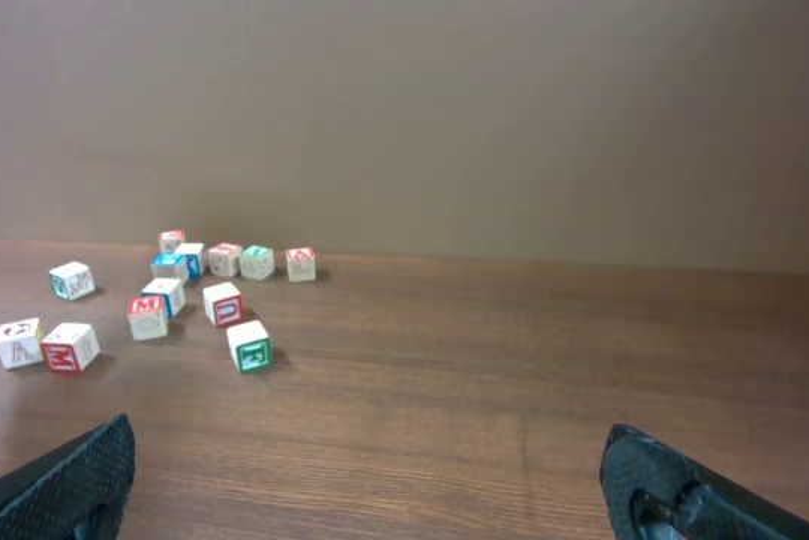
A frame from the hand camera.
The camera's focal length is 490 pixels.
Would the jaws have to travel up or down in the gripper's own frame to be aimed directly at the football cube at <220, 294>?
Down

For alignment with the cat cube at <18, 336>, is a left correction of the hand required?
Yes

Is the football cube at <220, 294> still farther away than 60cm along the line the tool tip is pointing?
No

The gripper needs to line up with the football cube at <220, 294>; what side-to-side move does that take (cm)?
Left by 14.8cm

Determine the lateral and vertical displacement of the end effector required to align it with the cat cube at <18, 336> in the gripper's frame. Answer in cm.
Left by 30.2cm / down by 15.3cm

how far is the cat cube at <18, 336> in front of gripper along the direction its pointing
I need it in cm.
27.7cm

